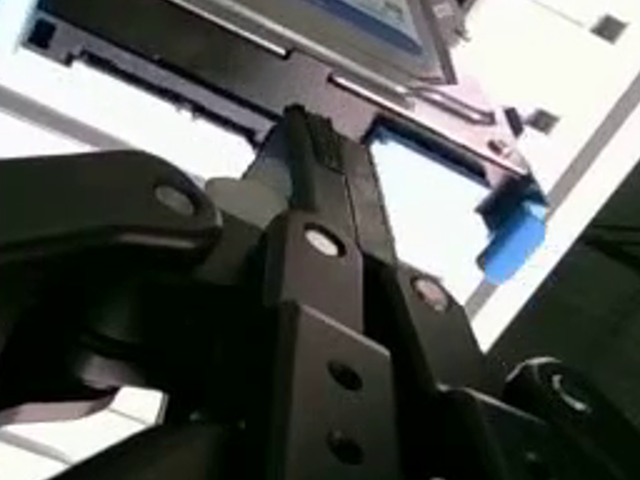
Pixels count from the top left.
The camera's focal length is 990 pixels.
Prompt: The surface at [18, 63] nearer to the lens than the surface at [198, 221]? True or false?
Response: false

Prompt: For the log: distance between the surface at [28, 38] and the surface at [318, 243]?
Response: 0.087 m

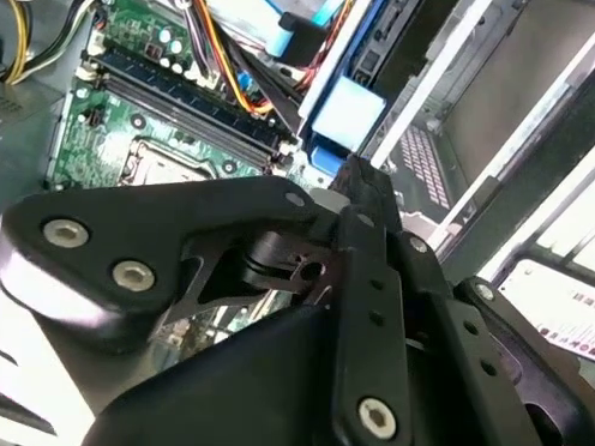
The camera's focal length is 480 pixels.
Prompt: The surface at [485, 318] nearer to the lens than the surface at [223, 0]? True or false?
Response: true

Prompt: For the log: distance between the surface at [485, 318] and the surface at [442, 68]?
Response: 0.112 m

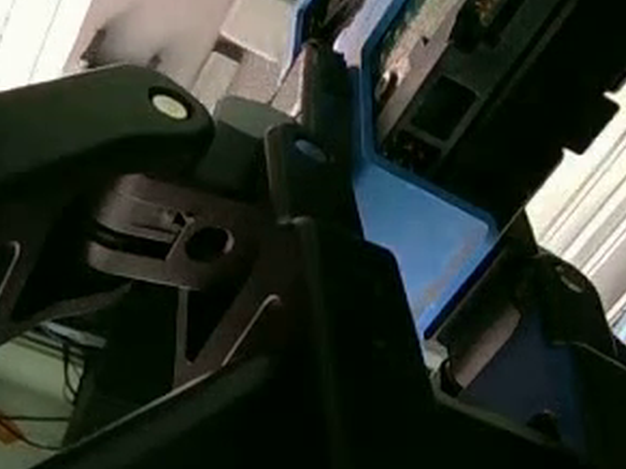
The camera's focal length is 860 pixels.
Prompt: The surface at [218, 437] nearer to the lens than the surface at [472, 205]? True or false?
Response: true

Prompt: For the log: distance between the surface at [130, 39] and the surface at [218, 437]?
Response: 0.437 m

